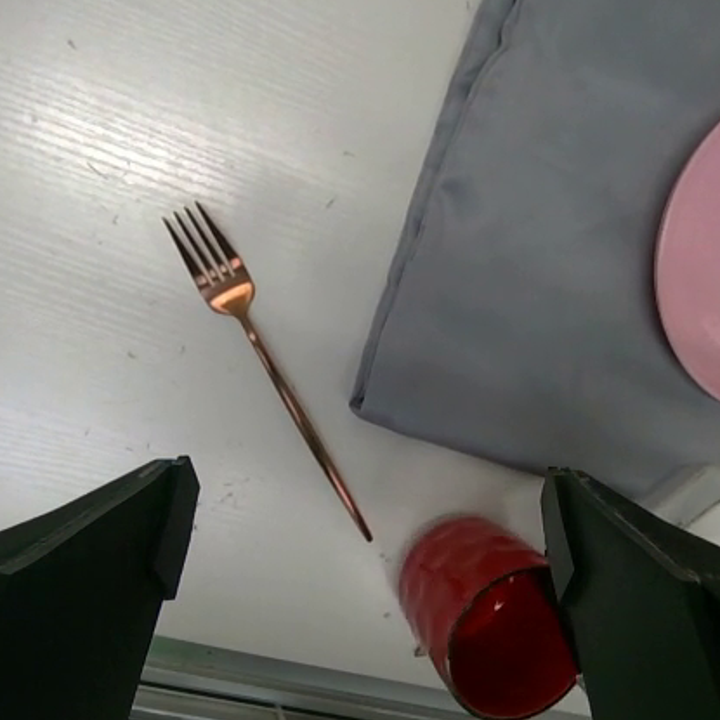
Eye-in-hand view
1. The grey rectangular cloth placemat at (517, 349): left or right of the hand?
right
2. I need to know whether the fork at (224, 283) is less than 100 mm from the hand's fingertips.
no
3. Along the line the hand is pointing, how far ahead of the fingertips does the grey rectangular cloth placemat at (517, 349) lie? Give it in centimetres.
19.4 cm
